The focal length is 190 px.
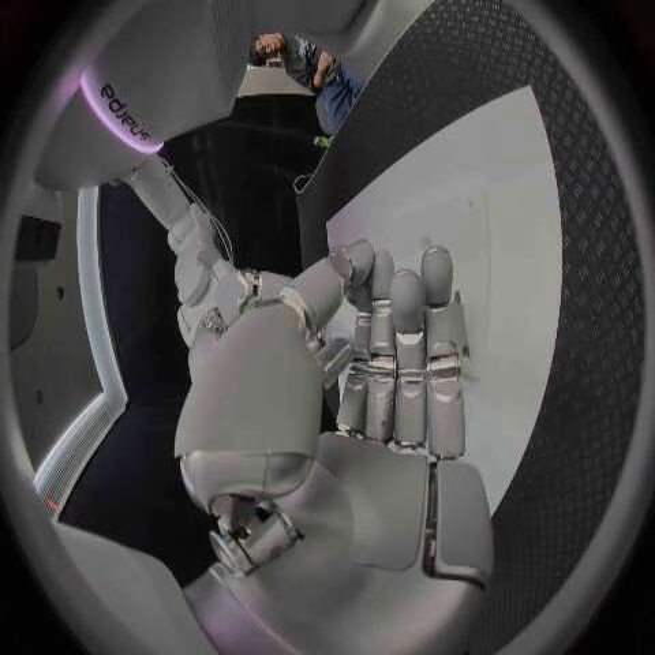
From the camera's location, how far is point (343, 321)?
36.8 cm

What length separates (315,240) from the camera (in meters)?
0.538

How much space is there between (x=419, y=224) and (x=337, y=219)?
0.222m

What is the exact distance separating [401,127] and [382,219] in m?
0.091

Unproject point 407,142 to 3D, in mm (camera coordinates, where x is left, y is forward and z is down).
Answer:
(-82, 151, -158)

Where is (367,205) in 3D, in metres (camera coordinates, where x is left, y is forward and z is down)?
(-0.052, 0.236, -0.137)

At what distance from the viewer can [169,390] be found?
56.81 inches

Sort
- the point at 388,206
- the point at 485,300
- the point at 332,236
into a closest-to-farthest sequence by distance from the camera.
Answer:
the point at 485,300
the point at 388,206
the point at 332,236

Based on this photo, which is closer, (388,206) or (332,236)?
(388,206)

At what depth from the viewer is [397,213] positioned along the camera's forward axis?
0.181 meters

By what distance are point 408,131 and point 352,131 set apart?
14.8cm

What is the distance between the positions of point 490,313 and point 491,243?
0.039 m

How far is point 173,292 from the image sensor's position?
1.133m

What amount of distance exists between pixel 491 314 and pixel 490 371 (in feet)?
0.112

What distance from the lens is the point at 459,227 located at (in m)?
0.115

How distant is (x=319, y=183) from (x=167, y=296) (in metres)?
1.420

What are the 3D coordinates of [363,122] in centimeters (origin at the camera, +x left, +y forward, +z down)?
(-5.0, 21.3, -24.8)

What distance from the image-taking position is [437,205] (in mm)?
131

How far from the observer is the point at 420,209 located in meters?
0.149

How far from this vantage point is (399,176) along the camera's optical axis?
0.551 ft

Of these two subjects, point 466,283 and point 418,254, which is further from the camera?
point 418,254

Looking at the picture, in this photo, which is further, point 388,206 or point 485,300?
point 388,206

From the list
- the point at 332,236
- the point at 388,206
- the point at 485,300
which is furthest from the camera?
the point at 332,236
